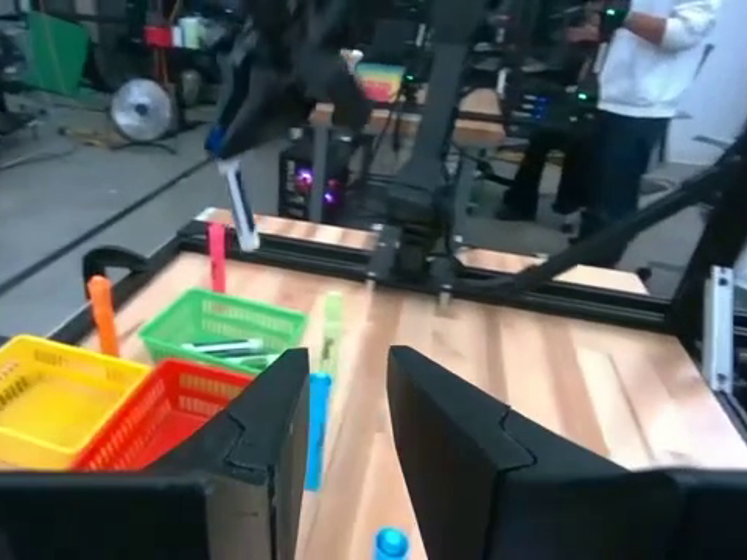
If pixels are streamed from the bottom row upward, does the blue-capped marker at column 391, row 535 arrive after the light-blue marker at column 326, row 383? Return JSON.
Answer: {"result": "no"}
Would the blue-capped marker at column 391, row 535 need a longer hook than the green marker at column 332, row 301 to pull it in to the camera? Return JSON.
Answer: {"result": "no"}
